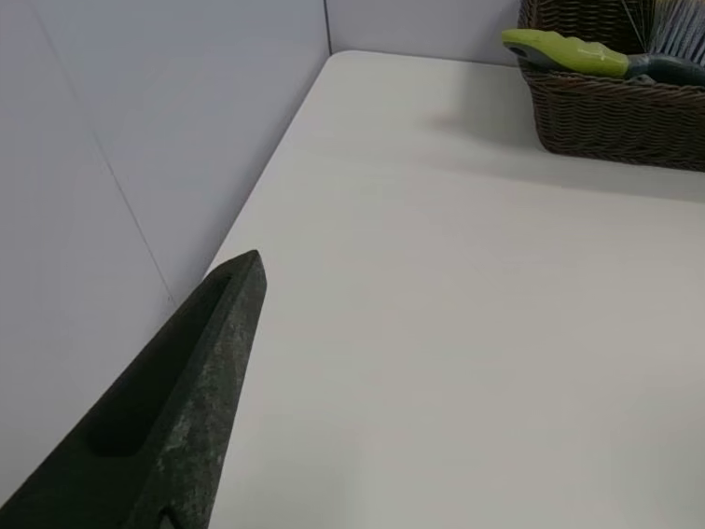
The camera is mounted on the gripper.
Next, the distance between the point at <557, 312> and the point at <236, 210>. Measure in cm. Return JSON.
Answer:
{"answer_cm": 29.9}
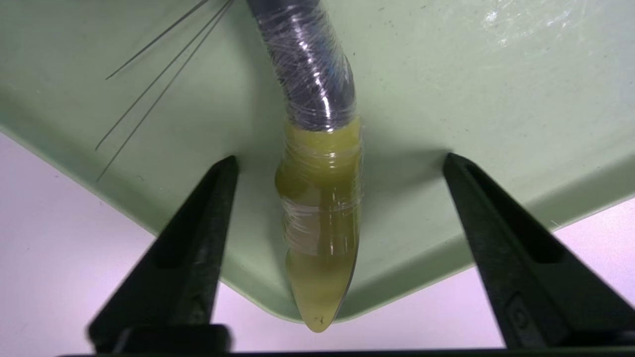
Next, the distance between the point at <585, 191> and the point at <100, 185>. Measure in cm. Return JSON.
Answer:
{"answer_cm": 19.0}
